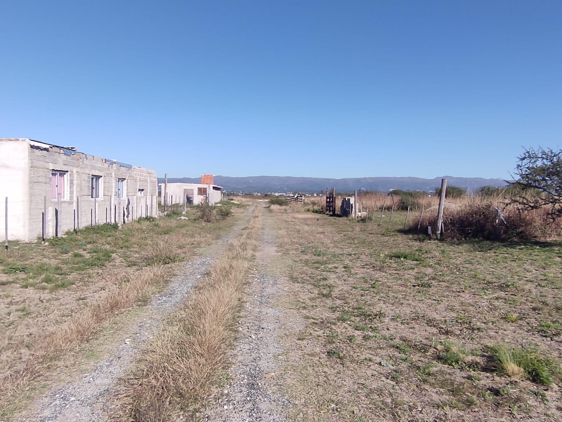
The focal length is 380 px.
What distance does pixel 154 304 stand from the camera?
6.66m

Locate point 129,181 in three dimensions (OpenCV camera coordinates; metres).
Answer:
(-8.36, -1.60, 20.81)

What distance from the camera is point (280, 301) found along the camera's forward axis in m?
7.03

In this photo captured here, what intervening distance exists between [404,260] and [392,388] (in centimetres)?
736

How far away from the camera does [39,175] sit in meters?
12.4

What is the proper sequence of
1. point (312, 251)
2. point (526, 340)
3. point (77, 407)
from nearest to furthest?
point (77, 407) < point (526, 340) < point (312, 251)

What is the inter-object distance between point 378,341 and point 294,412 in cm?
199

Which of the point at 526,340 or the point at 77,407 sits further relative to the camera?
the point at 526,340

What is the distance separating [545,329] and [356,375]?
3030 millimetres

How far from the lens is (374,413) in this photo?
338 centimetres

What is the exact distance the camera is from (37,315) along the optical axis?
5.91 metres

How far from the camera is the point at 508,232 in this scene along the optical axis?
44.8 ft

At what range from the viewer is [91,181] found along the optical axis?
16156mm

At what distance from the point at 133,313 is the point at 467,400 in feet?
16.1

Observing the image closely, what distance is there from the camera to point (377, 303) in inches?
267

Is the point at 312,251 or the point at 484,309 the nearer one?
the point at 484,309

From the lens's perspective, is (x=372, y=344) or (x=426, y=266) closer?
(x=372, y=344)

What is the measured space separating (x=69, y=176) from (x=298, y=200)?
131ft

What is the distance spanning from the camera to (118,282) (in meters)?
7.96

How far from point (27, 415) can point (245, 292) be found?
4499 millimetres

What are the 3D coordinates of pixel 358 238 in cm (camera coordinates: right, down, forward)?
(328, 118, 1598)

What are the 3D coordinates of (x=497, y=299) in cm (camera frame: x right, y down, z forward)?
(384, 157, 670)

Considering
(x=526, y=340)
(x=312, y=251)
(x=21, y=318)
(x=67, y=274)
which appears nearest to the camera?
(x=526, y=340)
